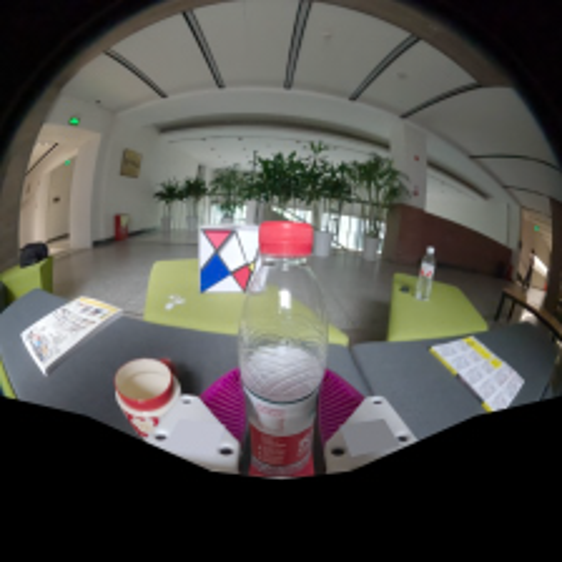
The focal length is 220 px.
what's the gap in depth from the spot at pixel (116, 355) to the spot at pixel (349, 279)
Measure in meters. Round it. 2.2
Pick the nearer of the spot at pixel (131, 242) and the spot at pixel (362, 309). spot at pixel (362, 309)
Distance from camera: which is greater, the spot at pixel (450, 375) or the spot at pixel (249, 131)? spot at pixel (249, 131)
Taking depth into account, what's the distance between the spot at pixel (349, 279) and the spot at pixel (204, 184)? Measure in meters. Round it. 4.9
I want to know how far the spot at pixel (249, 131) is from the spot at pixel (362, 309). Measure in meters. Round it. 5.5
